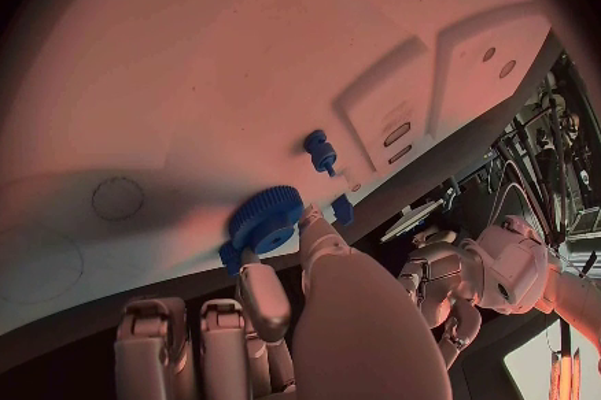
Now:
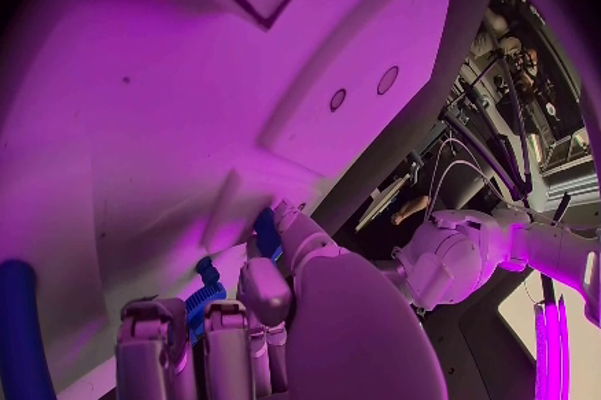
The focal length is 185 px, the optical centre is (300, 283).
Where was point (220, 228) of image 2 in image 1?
[378, 88]
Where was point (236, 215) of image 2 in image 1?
[393, 91]
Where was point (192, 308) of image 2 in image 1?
[272, 203]
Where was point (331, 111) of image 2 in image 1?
[480, 60]
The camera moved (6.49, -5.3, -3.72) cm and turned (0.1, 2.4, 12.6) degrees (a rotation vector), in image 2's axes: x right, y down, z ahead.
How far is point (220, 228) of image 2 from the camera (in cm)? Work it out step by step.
Match in image 1: (378, 88)
Lens distortion: too large to triangulate
Depth ≈ 10.2 cm
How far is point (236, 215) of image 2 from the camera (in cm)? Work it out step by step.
Match in image 1: (393, 91)
Lens distortion: too large to triangulate
Depth ≈ 10.6 cm
